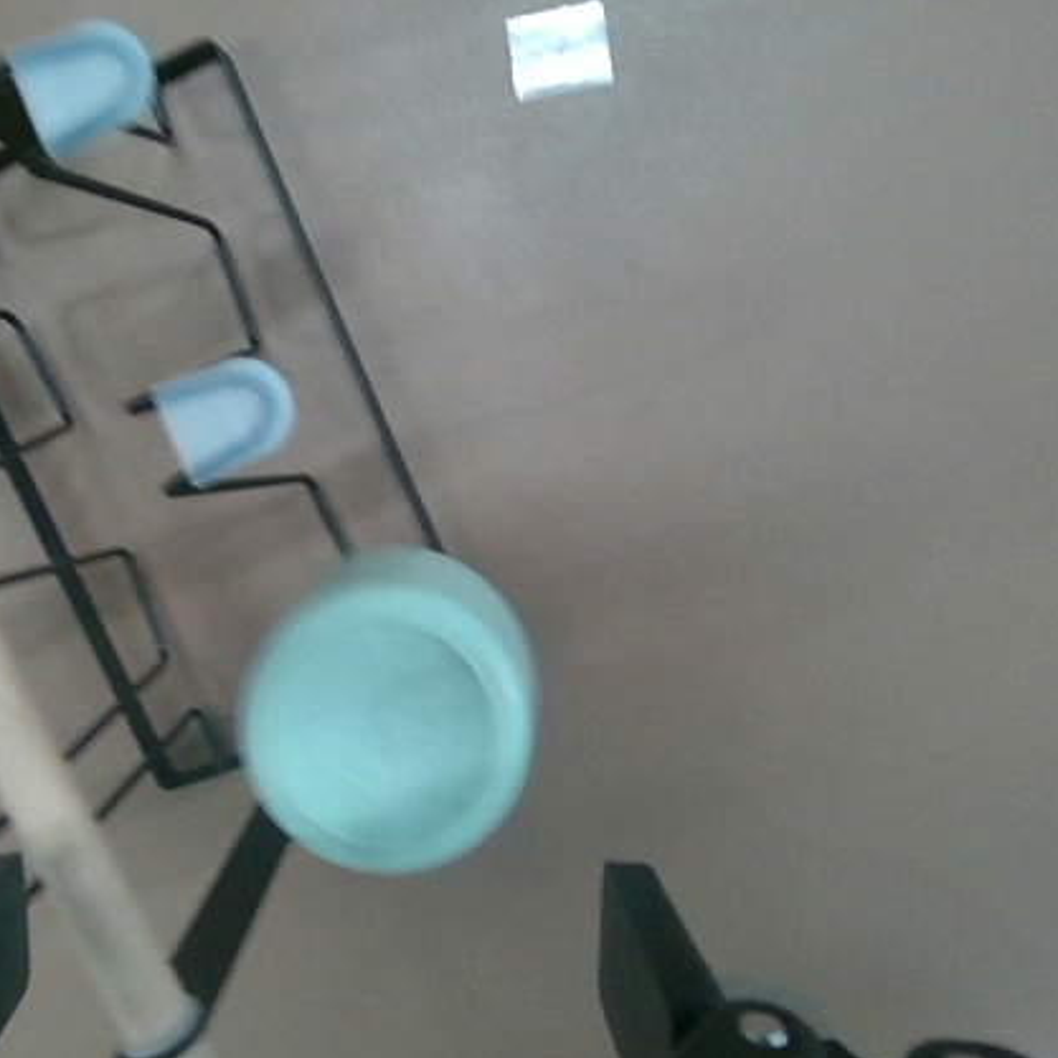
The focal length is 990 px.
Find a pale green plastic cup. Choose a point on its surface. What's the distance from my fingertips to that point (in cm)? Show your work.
Where the fingertips would meet: at (322, 884), depth ≈ 16.4 cm
Pale green plastic cup: at (386, 711), depth ≈ 20.3 cm
Ahead = object depth - fingertip depth = 20.3 - 16.4 = 3.9 cm
Right of the fingertips ≈ 1.1 cm
Down from the fingertips ≈ -2.2 cm
Distance = sqrt(ahead^2 + right^2 + down^2) = sqrt(3.9^2 + 1.1^2 + (-2.2)^2) = 4.6 cm
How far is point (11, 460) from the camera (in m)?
0.349
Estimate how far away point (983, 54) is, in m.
0.293
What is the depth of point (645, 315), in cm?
32.0
